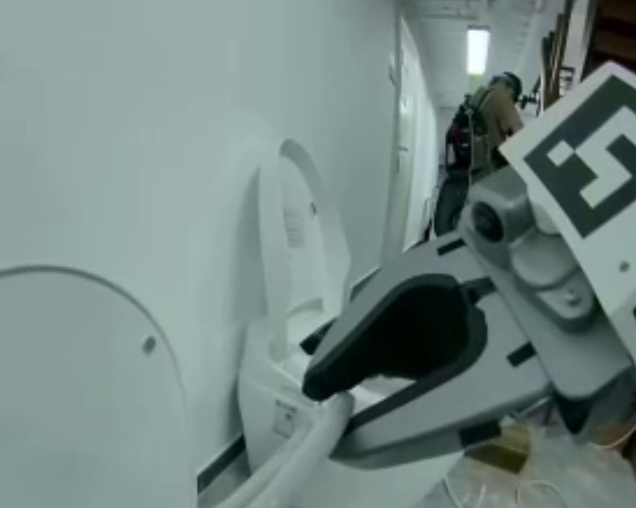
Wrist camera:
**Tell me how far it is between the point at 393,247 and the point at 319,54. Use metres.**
2.169m

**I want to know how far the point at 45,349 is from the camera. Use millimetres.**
220mm

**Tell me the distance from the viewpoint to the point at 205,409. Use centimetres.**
86.6cm

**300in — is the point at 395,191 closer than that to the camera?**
Yes

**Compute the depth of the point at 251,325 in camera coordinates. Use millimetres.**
988mm

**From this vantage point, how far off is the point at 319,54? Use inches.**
54.9in

